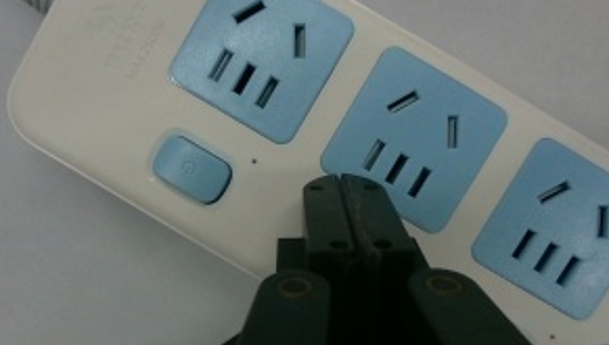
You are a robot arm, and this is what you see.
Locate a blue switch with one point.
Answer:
<193, 170>
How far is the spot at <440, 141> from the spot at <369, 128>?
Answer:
18 millimeters
